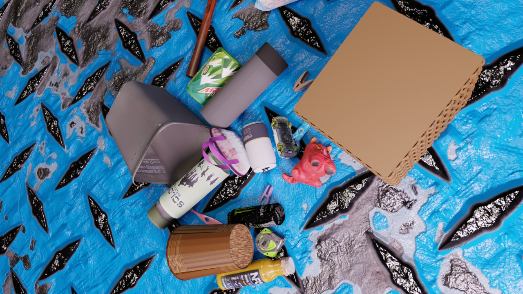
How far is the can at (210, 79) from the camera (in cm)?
98.9
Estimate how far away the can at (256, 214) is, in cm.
89.9
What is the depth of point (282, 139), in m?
0.88
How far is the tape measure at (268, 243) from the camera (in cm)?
88.7
